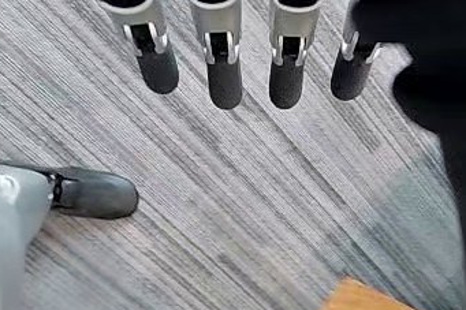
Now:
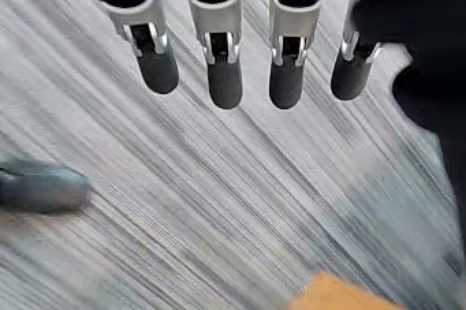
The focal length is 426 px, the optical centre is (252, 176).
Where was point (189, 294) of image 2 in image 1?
[225, 296]
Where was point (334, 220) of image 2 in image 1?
[358, 228]
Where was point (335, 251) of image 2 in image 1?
[360, 259]
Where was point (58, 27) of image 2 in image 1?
[111, 47]
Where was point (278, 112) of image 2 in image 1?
[308, 125]
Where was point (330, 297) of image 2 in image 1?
[358, 299]
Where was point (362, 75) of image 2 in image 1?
on the gripper
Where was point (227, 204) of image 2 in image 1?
[261, 210]
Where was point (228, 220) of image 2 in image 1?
[262, 226]
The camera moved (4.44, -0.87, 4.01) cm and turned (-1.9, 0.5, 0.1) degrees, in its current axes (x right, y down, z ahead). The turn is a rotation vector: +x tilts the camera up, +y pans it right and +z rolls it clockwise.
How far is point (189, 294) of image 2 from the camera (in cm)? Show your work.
Match in image 1: (225, 296)
Lens distortion: small
Without the rotation = (225, 296) rotated by (1.9, -0.5, -0.1) degrees = (222, 281)
Shift in x = 222 - 189 = 33 px
Pixels from centre = 222 - 252 = -30 px
Depth = (focal length × move right - pixels from centre × move ahead) / shift = (426 × 4.44 - (-30) × 4.01) / 33 = (1891.44 - (-120.3)) / 33 = 2011.74 / 33 = 61.0 cm
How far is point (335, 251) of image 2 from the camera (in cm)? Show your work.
Match in image 1: (360, 259)
Lens distortion: small
Without the rotation = (360, 259) rotated by (1.9, -0.5, -0.1) degrees = (356, 244)
Shift in x = 356 - 335 = 21 px
Pixels from centre = 356 - 252 = 104 px
Depth = (focal length × move right - pixels from centre × move ahead) / shift = (426 × 4.44 - 104 × 4.01) / 21 = (1891.44 - 417.04) / 21 = 1474.4 / 21 = 70.2 cm
